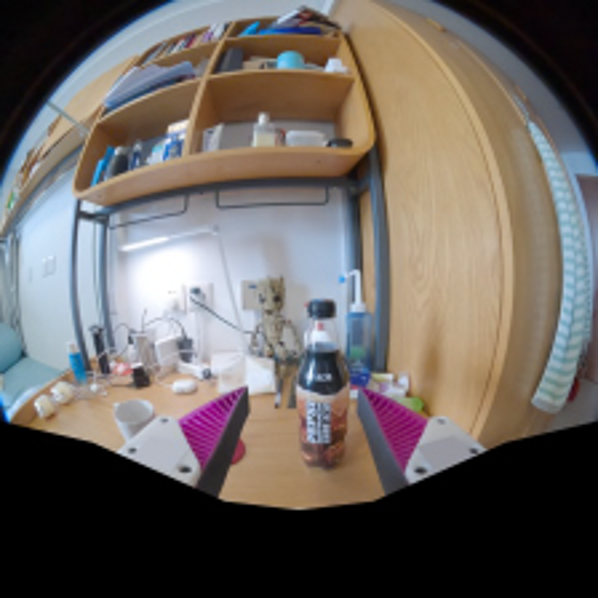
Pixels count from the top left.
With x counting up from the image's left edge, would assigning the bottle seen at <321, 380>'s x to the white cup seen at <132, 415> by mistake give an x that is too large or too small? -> too large
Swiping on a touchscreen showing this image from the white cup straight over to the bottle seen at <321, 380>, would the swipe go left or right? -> right
